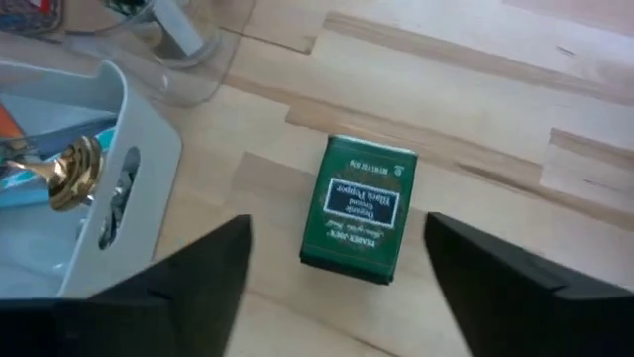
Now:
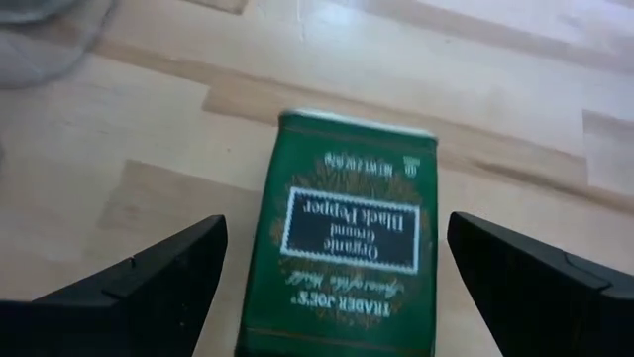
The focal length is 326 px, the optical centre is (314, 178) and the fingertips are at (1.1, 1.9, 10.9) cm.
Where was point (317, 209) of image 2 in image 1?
[344, 190]
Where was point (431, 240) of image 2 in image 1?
[403, 212]
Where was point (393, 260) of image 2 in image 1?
[381, 220]
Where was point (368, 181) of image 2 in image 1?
[372, 177]
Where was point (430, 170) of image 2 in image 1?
[410, 172]
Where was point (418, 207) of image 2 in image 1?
[399, 193]
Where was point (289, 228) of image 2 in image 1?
[328, 199]
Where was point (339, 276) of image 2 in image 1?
[351, 225]
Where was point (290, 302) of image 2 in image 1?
[326, 234]
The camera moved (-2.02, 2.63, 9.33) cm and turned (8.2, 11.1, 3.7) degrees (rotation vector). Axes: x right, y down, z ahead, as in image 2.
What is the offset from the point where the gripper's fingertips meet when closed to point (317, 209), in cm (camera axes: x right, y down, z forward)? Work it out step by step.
Same point in image 1: (344, 190)
Lens distortion: small
Corrected for the turn = (344, 190) rotated by (-8.2, -11.1, -3.7) degrees = (283, 237)
Shift in x = 283 - 317 = -34 px
Pixels from centre = 283 - 314 = -31 px
Depth = (focal length * move right - pixels from centre * move ahead) / shift = (326 * (-2.02) - (-31) * 9.33) / (-34) = (-658.52 - (-289.23)) / (-34) = -369.29 / (-34) = 10.9 cm
Right of the camera = (x - centre x) * depth / focal length = (317 - 314) * 10.9 / 326 = 0.1 cm
Down from the camera = (y - centre y) * depth / focal length = (209 - 178) * 10.9 / 326 = 1.0 cm
Offset = (right, down, depth) - fingertips = (0.1, 1.0, 10.9) - (1.1, 1.9, 10.9) = (-1.0, -0.9, 0.0) cm
Between the fingers? yes
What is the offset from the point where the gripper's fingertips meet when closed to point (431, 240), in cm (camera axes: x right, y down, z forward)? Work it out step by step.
Same point in image 1: (403, 212)
Lens distortion: small
Corrected for the turn = (403, 212) rotated by (-8.2, -11.1, -3.7) degrees = (342, 255)
Shift in x = 342 - 431 = -89 px
Pixels from centre = 342 - 314 = 28 px
Depth = (focal length * move right - pixels from centre * move ahead) / shift = (326 * (-2.02) - 28 * 9.33) / (-89) = (-658.52 - 261.24) / (-89) = -919.76 / (-89) = 10.3 cm
Right of the camera = (x - centre x) * depth / focal length = (431 - 314) * 10.3 / 326 = 3.7 cm
Down from the camera = (y - centre y) * depth / focal length = (240 - 178) * 10.3 / 326 = 2.0 cm
Offset = (right, down, depth) - fingertips = (3.7, 2.0, 10.3) - (1.1, 1.9, 10.9) = (2.6, 0.1, -0.6) cm
Between the fingers? maybe
